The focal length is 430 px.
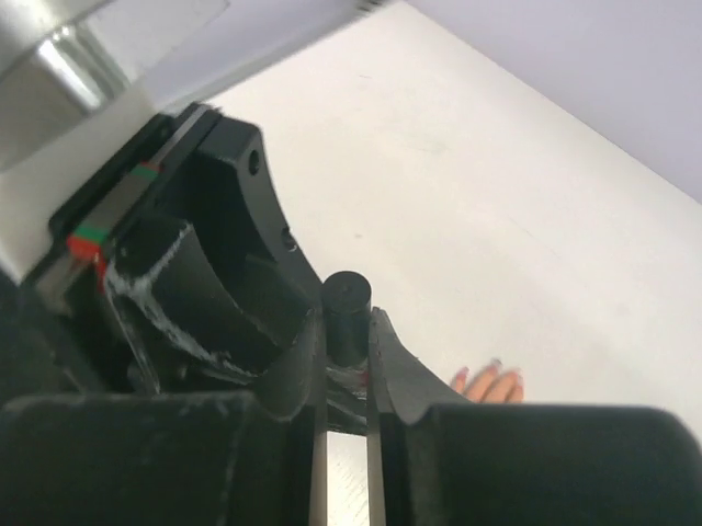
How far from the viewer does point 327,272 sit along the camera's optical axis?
49.3cm

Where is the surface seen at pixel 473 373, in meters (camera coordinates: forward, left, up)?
(0.462, -0.131, -0.113)

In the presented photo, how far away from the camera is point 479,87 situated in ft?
2.229

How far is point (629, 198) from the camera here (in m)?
0.615

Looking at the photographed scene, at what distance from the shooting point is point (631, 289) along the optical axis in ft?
1.782

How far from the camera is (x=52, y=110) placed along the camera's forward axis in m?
0.069

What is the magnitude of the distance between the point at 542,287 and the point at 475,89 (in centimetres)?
34.6

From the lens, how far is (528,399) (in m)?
0.458

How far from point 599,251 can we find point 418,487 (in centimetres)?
60.9

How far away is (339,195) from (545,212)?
11.13 inches

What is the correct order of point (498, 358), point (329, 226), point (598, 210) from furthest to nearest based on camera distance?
point (598, 210)
point (329, 226)
point (498, 358)

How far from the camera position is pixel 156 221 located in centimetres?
10.3

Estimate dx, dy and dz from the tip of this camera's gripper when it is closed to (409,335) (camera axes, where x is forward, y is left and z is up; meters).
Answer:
(0.322, -0.065, -0.056)

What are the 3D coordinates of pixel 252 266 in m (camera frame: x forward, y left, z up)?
(0.153, 0.035, 0.001)

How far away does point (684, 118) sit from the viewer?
58.2cm

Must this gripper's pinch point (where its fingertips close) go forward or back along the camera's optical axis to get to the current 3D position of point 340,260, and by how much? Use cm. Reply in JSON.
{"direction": "forward", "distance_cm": 35.2}

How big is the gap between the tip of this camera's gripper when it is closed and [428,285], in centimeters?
36.5

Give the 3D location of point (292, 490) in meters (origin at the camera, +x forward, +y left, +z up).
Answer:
(0.062, 0.009, -0.032)

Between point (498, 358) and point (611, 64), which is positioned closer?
point (498, 358)

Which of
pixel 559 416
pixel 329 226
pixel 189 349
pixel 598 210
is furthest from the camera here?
pixel 598 210

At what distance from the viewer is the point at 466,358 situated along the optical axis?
0.468m

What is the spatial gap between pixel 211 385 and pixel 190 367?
0.013 metres

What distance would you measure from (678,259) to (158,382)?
2.218ft

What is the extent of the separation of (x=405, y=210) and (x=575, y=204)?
249 mm

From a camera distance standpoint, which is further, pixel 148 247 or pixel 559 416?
pixel 148 247

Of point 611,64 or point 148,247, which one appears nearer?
point 148,247

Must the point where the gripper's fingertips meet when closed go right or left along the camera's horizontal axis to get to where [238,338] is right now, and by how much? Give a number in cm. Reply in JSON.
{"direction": "left", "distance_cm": 3.2}
